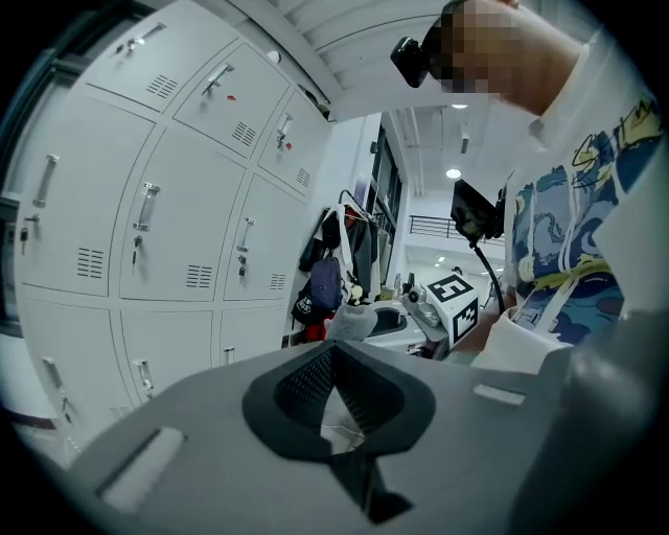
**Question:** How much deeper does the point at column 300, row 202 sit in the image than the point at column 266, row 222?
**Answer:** 0.112 metres

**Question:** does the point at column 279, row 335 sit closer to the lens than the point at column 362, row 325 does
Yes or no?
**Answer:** No

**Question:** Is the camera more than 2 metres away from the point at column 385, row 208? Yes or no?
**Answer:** Yes

